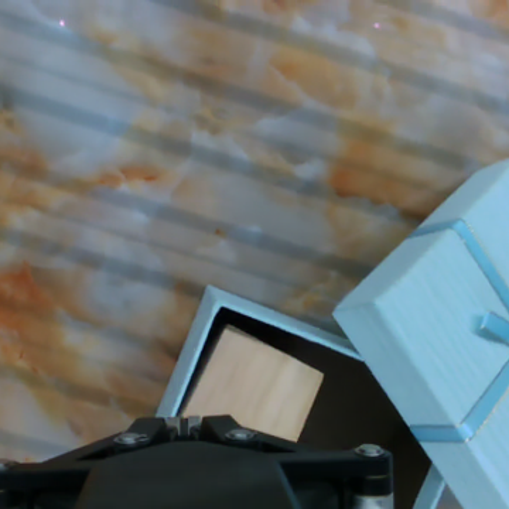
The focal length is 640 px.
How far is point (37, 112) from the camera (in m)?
0.37
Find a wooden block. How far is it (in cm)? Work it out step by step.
Location: (258, 386)
Opposite edges: (204, 369), (306, 418)
Size in pixels = sqrt((306 - 204)**2 + (418 - 369)**2) = 113 px
Physical size ~ 5.9 cm
Depth = focal length * physical size / size in pixels = 640 * 5.9 / 113 = 33.4 cm
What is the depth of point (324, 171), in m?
0.39
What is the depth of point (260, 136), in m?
0.38
